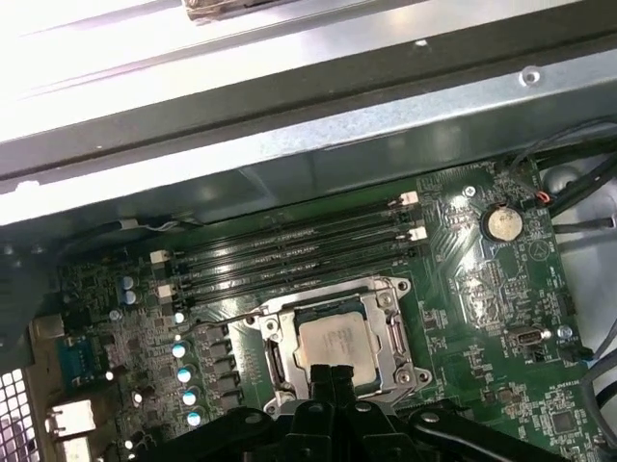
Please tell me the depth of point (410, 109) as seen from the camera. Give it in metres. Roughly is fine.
0.08 m
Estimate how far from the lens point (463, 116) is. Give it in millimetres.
85 mm
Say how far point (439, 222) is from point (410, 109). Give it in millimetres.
158 mm
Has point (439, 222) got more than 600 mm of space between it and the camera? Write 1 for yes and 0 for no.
0
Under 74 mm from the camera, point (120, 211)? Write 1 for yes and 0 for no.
0
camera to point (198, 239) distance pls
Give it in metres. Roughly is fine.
0.23 m
